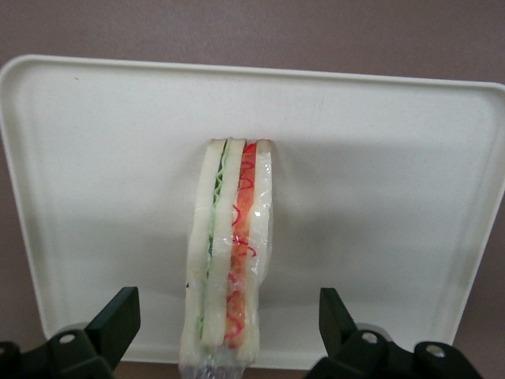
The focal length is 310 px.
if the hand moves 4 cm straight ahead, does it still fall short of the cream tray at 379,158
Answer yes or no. yes
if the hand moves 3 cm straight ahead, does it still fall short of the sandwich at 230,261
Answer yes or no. no
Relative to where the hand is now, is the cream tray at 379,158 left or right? right
